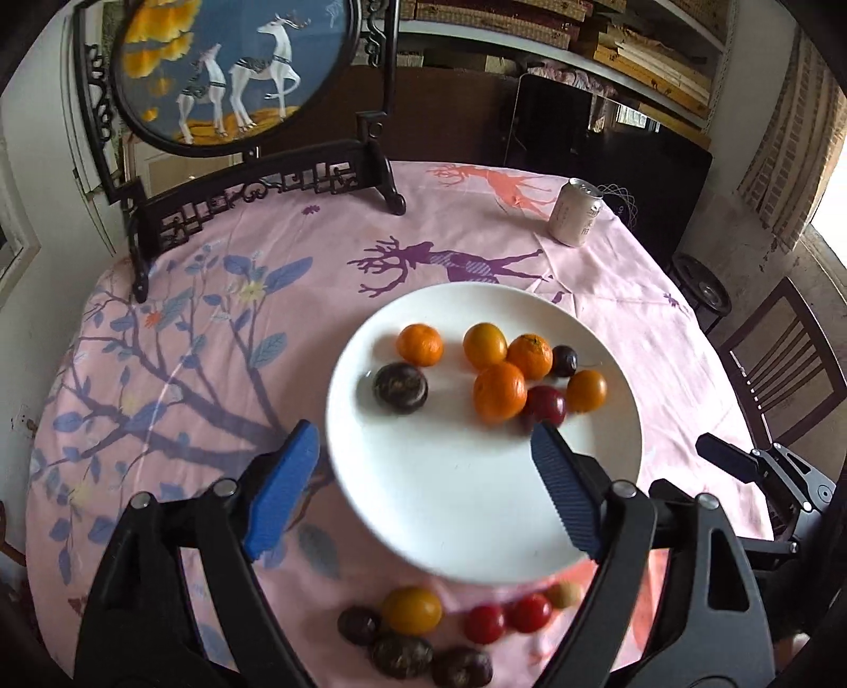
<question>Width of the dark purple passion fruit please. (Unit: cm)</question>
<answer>approx. 4.2cm</answer>
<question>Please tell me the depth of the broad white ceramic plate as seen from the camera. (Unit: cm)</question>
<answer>approx. 20.1cm</answer>
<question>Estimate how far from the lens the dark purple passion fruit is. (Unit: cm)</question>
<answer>approx. 23.5cm</answer>
